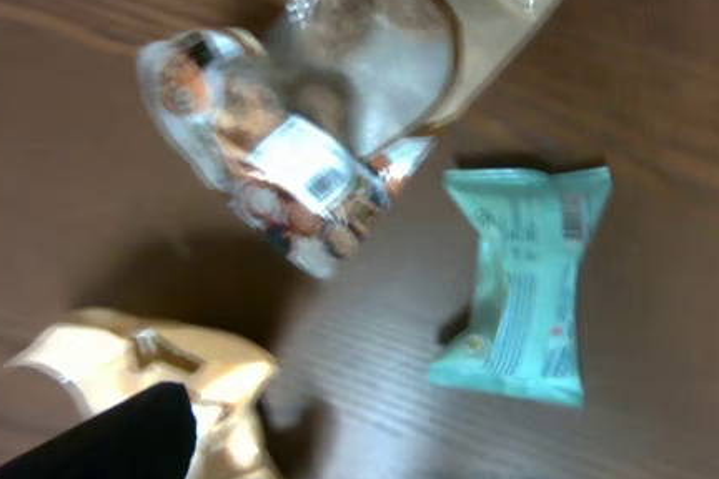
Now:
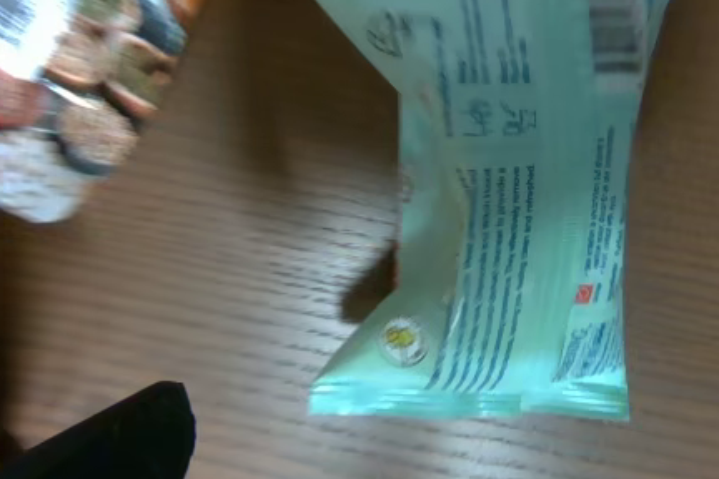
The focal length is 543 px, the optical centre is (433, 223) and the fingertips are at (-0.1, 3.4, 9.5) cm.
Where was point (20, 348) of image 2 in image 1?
[275, 342]
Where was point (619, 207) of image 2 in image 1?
[572, 296]
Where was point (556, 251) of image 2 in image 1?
[544, 311]
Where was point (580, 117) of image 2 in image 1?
[555, 256]
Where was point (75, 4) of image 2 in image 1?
[347, 186]
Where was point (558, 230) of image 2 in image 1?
[545, 302]
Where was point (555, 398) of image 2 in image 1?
[543, 392]
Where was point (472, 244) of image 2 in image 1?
[508, 304]
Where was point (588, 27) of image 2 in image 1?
[561, 218]
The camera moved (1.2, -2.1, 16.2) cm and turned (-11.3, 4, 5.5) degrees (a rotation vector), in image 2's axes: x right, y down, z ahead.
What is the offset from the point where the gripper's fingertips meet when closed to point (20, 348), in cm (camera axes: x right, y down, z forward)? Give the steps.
Same point in image 1: (275, 342)
Lens distortion: small
With the camera's turn undone = (275, 342) rotated by (11.3, -4, -5.5) degrees = (245, 251)
Shift in x = 245 − 20 = 225 px
Pixels from centre = 245 − 433 = -188 px
Depth = (focal length × move right − pixels from centre × move ahead) / shift = (543 × 1.2 − (-188) × 16.2) / 225 = (651.6 − (-3045.6)) / 225 = 3697.2 / 225 = 16.4 cm
Right of the camera ≈ -12.7 cm
Down from the camera ≈ 3.8 cm
From the fingertips = (right, down, depth) − fingertips = (-12.7, 3.8, 16.4) − (-0.1, 3.4, 9.5) = (-12.6, 0.4, 6.9) cm
Between the fingers? no
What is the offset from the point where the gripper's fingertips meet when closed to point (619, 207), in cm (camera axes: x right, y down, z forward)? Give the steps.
Same point in image 1: (572, 296)
Lens distortion: small
With the camera's turn undone = (572, 296) rotated by (11.3, -4, -5.5) degrees = (533, 177)
Shift in x = 533 − 619 = -86 px
Pixels from centre = 533 − 433 = 100 px
Depth = (focal length × move right − pixels from centre × move ahead) / shift = (543 × 1.2 − 100 × 16.2) / (-86) = (651.6 − 1620) / (-86) = -968.4 / (-86) = 11.3 cm
Right of the camera = (x − centre x) × depth / focal length = (619 − 433) × 11.3 / 543 = 3.9 cm
Down from the camera = (y − centre y) × depth / focal length = (207 − 223) × 11.3 / 543 = -0.3 cm
From the fingertips = (right, down, depth) − fingertips = (3.9, -0.3, 11.3) − (-0.1, 3.4, 9.5) = (4.0, -3.7, 1.8) cm
Between the fingers? no
